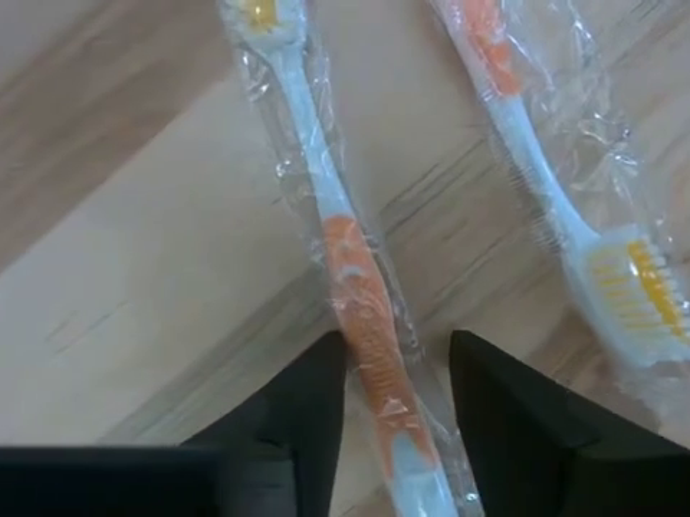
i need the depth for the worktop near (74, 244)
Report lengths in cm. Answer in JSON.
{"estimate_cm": 10.1}
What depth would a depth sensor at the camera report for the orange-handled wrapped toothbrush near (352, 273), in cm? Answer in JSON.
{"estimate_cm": 10.2}
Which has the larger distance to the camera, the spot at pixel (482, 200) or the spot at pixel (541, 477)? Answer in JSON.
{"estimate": "spot at pixel (482, 200)"}
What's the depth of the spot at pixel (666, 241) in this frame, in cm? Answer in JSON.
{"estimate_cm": 10.1}
